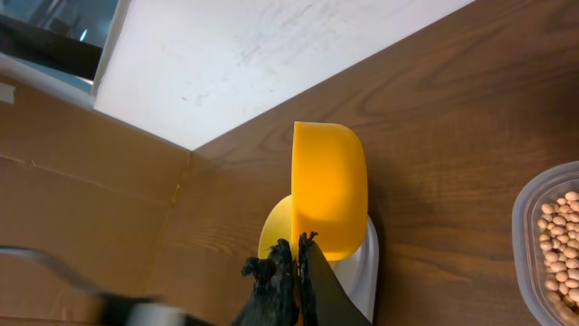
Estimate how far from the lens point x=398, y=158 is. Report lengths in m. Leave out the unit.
0.380

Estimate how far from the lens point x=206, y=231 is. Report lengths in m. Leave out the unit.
0.747

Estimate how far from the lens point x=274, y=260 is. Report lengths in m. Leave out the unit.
0.086

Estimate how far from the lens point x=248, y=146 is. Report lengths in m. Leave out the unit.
0.747

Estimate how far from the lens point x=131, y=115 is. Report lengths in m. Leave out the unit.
0.937

